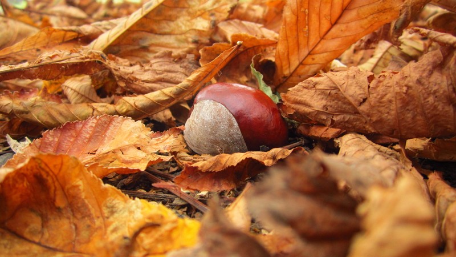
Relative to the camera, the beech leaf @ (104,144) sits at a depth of 16 centimeters.
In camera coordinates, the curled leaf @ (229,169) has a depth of 15 centimeters.
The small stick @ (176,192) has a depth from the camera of 15 centimeters.
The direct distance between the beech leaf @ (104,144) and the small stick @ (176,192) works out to 3 centimeters.
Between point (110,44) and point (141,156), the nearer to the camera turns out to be point (141,156).
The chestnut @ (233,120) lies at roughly 17 centimeters from the camera.
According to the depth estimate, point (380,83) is 15 centimeters from the camera.
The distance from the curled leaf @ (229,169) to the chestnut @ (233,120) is 2 centimeters.
